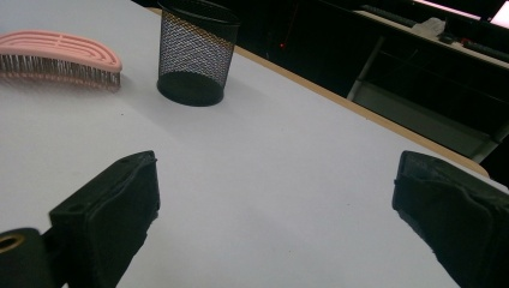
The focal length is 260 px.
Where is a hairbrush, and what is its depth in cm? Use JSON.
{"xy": [59, 54], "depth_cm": 25.3}
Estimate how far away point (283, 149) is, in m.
0.281
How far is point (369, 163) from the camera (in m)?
0.306
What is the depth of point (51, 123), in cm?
22.2
